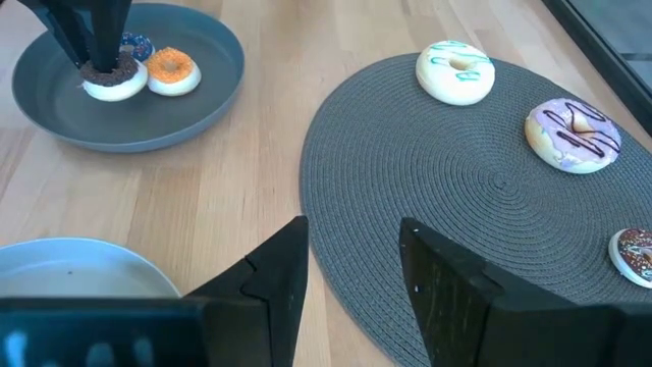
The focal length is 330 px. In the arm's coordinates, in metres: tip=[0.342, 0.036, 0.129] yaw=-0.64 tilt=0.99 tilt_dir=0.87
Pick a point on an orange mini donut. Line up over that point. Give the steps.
Orange mini donut: pixel (171, 69)
Going straight down, the gripper lands at: (324, 332)
Offset right in the picture ≈ -0.149 m
Offset up in the picture ≈ 0.222 m
Picture right, in the arm's axes = (cos(yaw), sin(yaw)) = (cos(-0.64), sin(-0.64)) = (0.802, -0.597)
Picture up, in the arm's axes = (-sin(yaw), cos(yaw)) = (0.597, 0.802)
Move = offset right · picture right + offset up · picture up = -0.149 · (0.802, -0.597) + 0.222 · (0.597, 0.802) = (0.013, 0.267) m
New position = tip + move = (0.342, 0.036) + (0.013, 0.267) = (0.355, 0.303) m
Distance to move = √(0.013² + 0.267²) = 0.267 m
Already lined up (within 0.02 m)? 0.267 ≥ 0.02, so no
